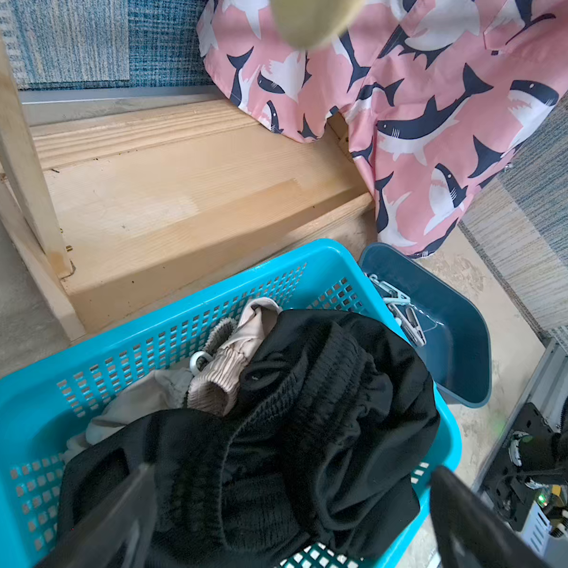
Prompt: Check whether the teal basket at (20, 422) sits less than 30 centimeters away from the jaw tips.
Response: yes

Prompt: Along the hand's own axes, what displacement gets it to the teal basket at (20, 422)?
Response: left by 17.8 centimeters, down by 8.3 centimeters and forward by 8.0 centimeters

